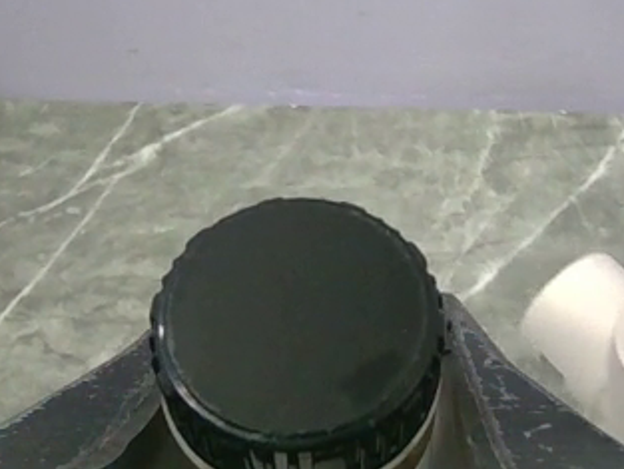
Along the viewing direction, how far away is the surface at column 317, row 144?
Maybe 0.513 meters.
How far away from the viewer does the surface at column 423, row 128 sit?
The camera is 0.505 meters from the surface at column 423, row 128.
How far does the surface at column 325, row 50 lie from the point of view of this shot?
It's 0.506 meters away.
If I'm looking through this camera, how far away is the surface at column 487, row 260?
Depth: 0.444 meters.
